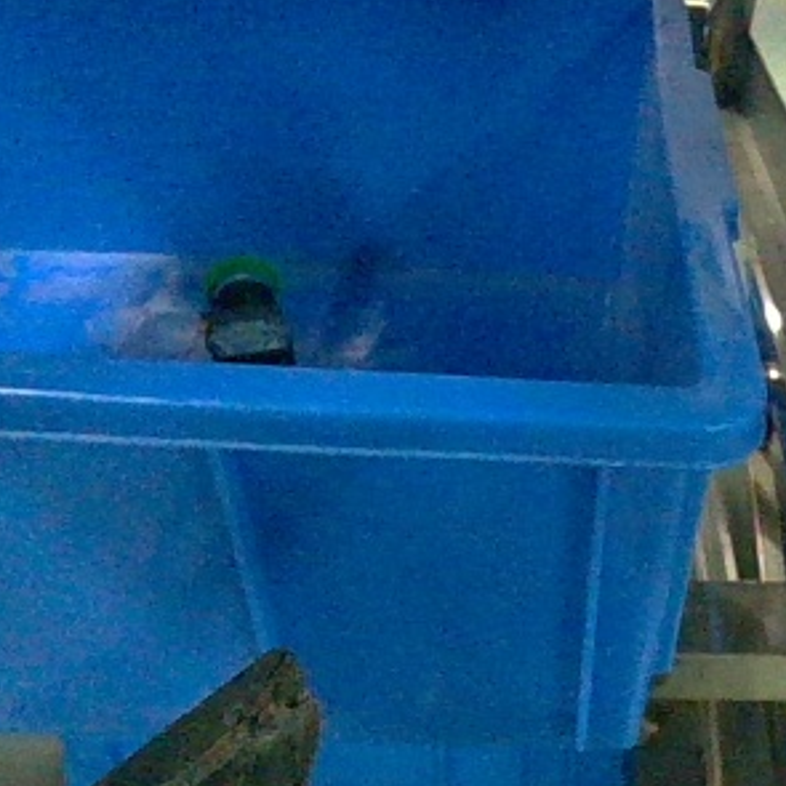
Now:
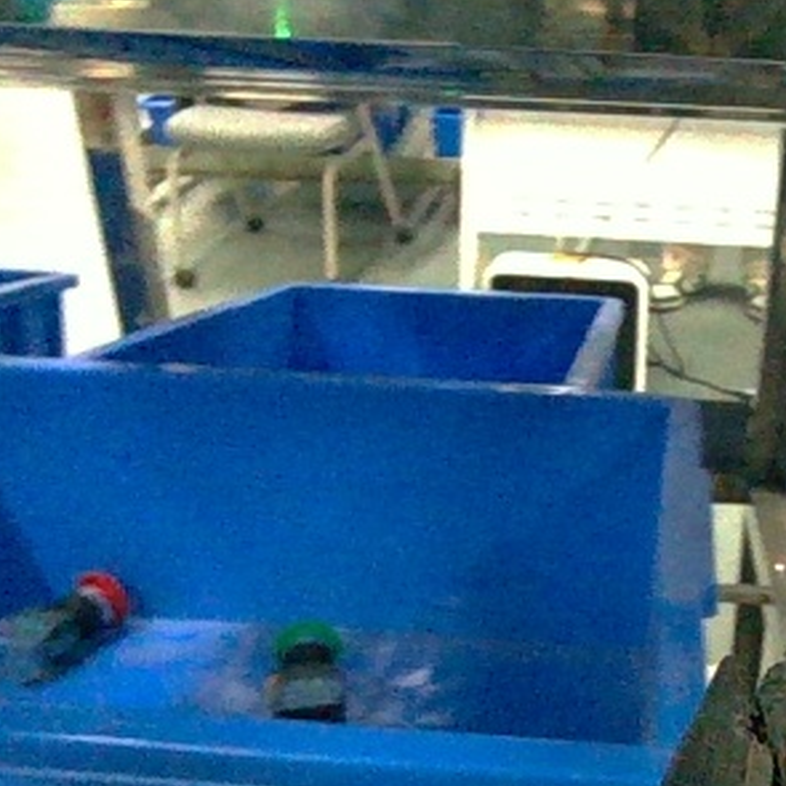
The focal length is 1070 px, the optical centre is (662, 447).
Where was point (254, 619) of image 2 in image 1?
[172, 252]
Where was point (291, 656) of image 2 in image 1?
[224, 295]
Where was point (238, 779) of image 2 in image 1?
[214, 435]
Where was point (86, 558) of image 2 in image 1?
out of view
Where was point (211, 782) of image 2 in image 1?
[182, 439]
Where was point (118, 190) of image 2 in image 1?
out of view
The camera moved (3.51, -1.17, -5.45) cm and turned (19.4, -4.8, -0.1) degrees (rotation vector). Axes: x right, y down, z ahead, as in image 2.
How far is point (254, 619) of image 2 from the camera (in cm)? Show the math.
In image 1: (172, 252)
Lens distortion: small
Corrected for the turn = (172, 252) rotated by (-19.4, 4.8, 0.1) degrees = (279, 618)
Disparity in x = 279 - 254 = 25 px
Pixels from centre = 279 - 662 = -383 px
Depth = (focal length * move right - pixels from centre * move ahead) / disparity = (1070 * 3.51 - (-383) * (-5.45)) / 25 = (3755.7 - 2087.35) / 25 = 1668.35 / 25 = 66.7 cm
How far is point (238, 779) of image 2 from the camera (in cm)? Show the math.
In image 1: (214, 435)
Lens distortion: small
Corrected for the turn = (214, 435) rotated by (-19.4, 4.8, 0.1) degrees = (295, 804)
Disparity in x = 295 - 238 = 57 px
Pixels from centre = 295 - 662 = -367 px
Depth = (focal length * move right - pixels from centre * move ahead) / disparity = (1070 * 3.51 - (-367) * (-5.45)) / 57 = (3755.7 - 2000.15) / 57 = 1755.55 / 57 = 30.8 cm
